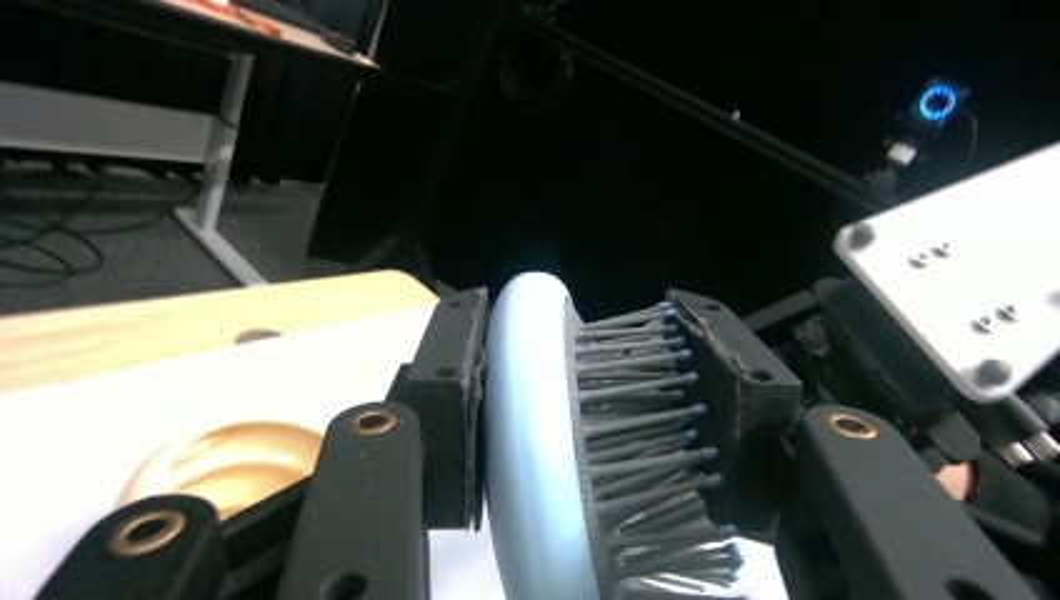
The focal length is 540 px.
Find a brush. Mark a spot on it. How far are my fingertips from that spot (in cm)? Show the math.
Where the fingertips would meet: pixel (576, 336), depth: about 11.4 cm
Brush: pixel (653, 546), depth: about 7.7 cm
Ahead = object depth - fingertip depth = 7.7 - 11.4 = -3.7 cm
Right of the fingertips: about 0.8 cm
Down from the fingertips: about 2.8 cm
Distance = sqrt(ahead^2 + right^2 + down^2) = sqrt((-3.7)^2 + 0.8^2 + 2.8^2) = 4.7 cm
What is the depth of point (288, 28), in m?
1.228
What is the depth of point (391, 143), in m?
1.508
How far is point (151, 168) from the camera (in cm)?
184.6
